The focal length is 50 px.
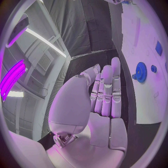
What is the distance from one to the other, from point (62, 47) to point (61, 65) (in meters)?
1.05

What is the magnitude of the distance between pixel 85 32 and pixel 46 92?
2.02 meters

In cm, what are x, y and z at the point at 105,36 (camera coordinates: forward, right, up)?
(85.7, 50.8, 92.5)

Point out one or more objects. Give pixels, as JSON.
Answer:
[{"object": "gear", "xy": [141, 72]}]

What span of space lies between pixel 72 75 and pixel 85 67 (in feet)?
1.22

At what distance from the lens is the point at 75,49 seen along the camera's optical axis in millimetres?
1209

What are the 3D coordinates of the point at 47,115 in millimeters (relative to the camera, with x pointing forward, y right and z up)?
(1052, -1152, -766)

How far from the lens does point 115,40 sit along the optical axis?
1.140 feet

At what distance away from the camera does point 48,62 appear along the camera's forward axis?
5.173 feet

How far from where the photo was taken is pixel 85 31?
82.4 cm

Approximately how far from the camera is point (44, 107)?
49.11 inches

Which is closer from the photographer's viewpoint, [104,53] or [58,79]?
[104,53]

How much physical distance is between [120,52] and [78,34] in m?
1.05

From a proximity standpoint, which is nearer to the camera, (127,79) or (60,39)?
(127,79)

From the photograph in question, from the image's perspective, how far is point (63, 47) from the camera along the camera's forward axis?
211.8cm

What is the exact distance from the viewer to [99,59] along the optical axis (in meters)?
1.02

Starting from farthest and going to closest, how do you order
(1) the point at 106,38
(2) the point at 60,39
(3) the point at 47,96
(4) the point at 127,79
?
(2) the point at 60,39, (3) the point at 47,96, (1) the point at 106,38, (4) the point at 127,79

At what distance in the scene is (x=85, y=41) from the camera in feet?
3.28
